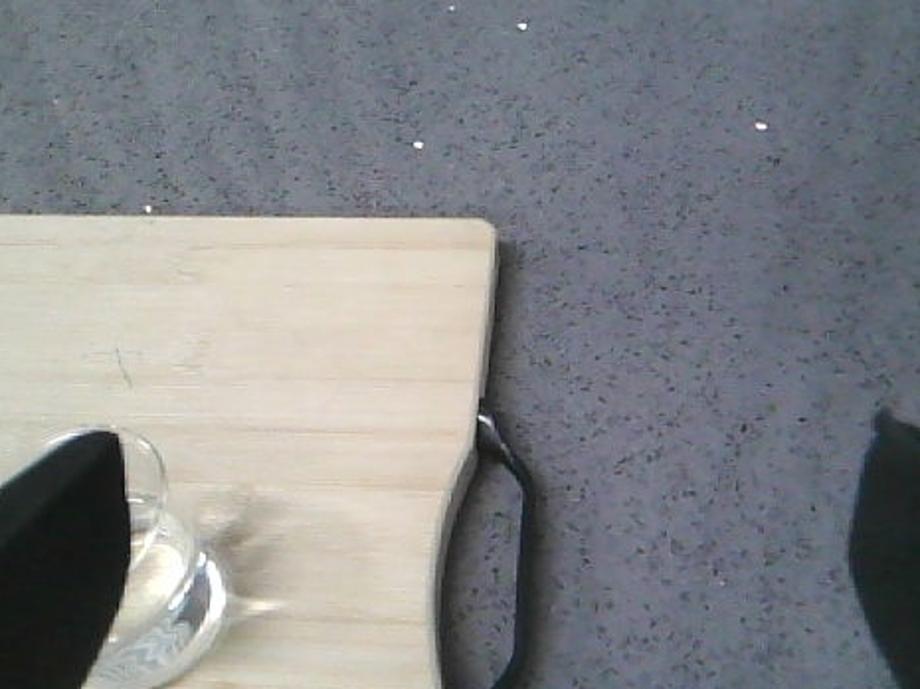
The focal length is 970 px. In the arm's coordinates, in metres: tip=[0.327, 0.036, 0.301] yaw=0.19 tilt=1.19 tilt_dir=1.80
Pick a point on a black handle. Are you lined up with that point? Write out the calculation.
Black handle: pixel (493, 450)
Going straight down, the gripper lands: below the image
Error right in the image ≈ -0.021 m
Error up in the image ≈ 0.120 m
Image right, in the arm's axes = (cos(yaw), sin(yaw)) = (cos(0.19), sin(0.19)) = (0.982, 0.189)
Image up, in the arm's axes = (-sin(yaw), cos(yaw)) = (-0.189, 0.982)
Move = error right × image right + error up × image up = -0.021 × (0.982, 0.189) + 0.120 × (-0.189, 0.982) = (-0.043, 0.114) m
Goal = tip + move = (0.327, 0.036) + (-0.043, 0.114) = (0.284, 0.150) m
Length of the move = √((-0.043)² + 0.114²) = 0.122 m
Lined up (within 0.02 m)? 0.122 ≥ 0.02, so no
